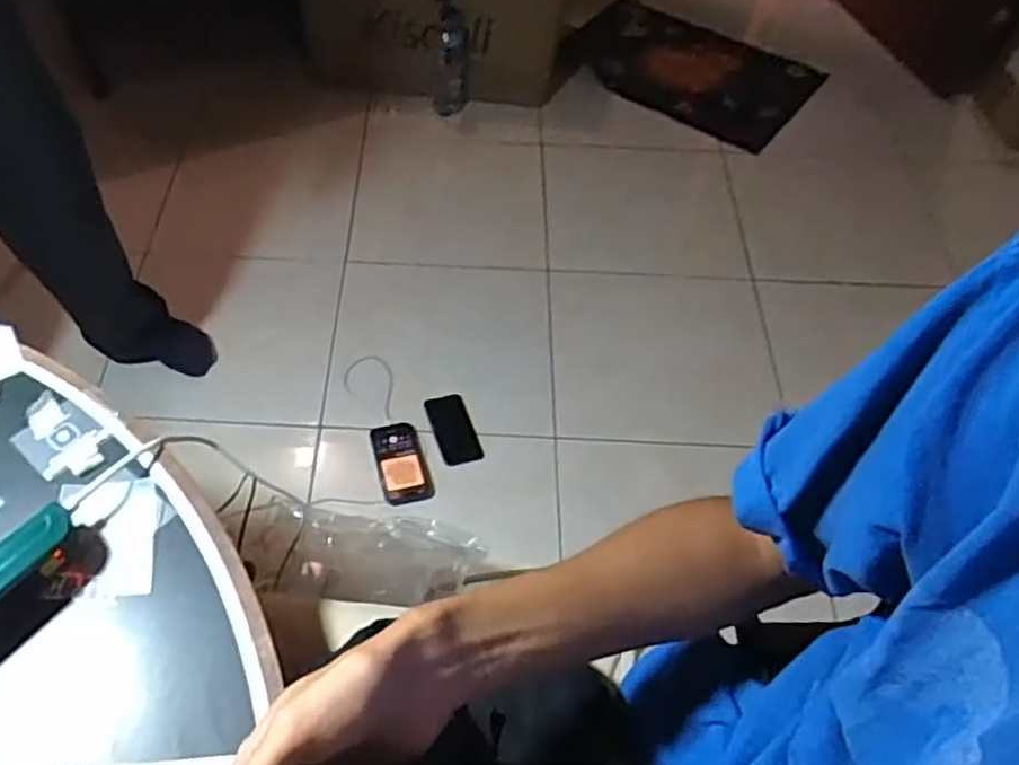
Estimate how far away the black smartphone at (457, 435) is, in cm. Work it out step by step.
Opposite edges: (440, 396), (466, 464)
Real size across the view ≈ 12.1 cm
Size in the image = √((466 - 440)² + (464 - 396)²) = 73 px
Focal length ≈ 760 px
Depth = focal length × real size / size in the image = 760 × 12.1 / 73 = 126.0 cm
